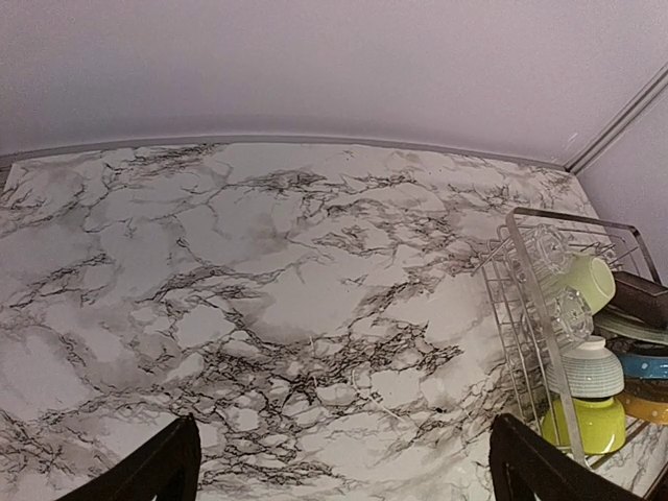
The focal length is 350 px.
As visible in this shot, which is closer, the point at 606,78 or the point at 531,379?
the point at 531,379

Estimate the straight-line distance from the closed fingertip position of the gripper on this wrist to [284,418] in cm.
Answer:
23.5

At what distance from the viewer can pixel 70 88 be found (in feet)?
0.99

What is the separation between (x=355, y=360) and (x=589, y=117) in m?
0.71

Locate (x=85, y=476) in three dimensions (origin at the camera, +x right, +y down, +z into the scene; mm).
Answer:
(-226, 193, 214)

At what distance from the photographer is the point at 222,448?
0.889 feet

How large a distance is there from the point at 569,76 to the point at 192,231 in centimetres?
65.1

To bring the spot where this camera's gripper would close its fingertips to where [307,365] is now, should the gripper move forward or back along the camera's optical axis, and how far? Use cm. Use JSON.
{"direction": "forward", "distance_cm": 24.0}

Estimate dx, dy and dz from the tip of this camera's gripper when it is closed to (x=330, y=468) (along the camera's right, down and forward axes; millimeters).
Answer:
(-10, 143, 197)

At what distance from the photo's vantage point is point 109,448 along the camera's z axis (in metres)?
0.23

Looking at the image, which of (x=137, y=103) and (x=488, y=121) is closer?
(x=137, y=103)

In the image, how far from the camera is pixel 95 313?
0.939 ft

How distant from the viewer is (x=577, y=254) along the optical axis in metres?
0.37

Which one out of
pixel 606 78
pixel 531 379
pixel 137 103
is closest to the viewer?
pixel 137 103

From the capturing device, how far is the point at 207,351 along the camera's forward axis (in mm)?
309

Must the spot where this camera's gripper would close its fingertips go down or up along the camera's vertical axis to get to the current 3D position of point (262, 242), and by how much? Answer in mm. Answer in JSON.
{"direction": "up", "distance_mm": 70}

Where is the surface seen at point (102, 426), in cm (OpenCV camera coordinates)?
(-21.3, 15.1, 24.2)

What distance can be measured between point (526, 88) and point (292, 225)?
461mm

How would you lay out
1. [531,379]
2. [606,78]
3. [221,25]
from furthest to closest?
[606,78], [531,379], [221,25]

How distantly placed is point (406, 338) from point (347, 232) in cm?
14.4

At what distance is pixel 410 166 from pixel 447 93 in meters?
0.13

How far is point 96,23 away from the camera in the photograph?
0.827 ft

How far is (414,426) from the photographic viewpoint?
0.33 metres

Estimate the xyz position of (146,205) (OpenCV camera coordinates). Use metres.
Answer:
(-0.220, -0.060, 0.358)

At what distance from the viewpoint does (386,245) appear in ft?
1.42

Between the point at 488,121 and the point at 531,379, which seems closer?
the point at 531,379

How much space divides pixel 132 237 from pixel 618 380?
1.878ft
